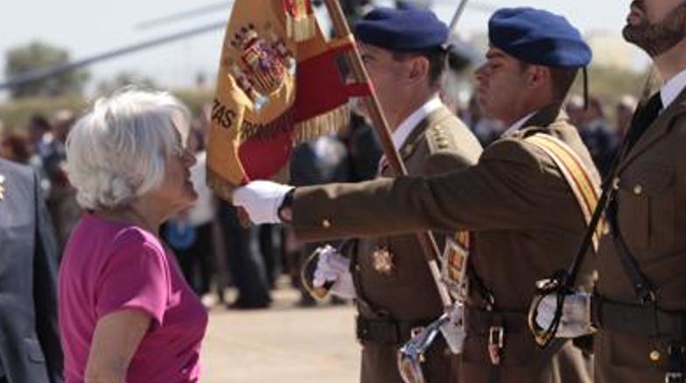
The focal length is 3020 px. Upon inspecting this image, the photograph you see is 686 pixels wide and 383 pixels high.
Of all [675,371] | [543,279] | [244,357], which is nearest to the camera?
[675,371]

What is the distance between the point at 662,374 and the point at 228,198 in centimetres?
158

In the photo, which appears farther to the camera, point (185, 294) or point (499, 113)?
point (499, 113)

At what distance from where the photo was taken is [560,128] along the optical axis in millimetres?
9023

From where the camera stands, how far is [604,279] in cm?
786

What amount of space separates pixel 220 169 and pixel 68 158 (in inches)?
39.5

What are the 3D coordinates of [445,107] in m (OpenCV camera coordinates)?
(0.35, -0.28, 10.23)

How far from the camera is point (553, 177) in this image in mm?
8418

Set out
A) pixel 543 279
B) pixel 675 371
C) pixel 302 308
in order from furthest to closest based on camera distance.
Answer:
1. pixel 302 308
2. pixel 543 279
3. pixel 675 371

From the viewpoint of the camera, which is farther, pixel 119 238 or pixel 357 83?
pixel 357 83

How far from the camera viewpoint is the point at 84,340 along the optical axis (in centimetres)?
754

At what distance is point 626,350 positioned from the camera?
768 cm

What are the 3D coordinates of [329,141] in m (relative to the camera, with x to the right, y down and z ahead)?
(-0.15, -0.58, 34.81)

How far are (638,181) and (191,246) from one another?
76.2ft

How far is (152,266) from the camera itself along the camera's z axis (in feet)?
24.3

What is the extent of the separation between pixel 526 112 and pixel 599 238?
4.17 feet

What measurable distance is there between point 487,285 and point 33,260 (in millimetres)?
1788

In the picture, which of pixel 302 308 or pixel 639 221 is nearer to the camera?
pixel 639 221

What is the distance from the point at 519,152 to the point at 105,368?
1598mm

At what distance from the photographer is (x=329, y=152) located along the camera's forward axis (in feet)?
111

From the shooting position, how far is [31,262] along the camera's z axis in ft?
32.6

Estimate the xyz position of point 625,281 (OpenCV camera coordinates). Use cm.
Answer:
(72, 23, 769)

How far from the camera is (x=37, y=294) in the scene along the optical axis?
997 cm
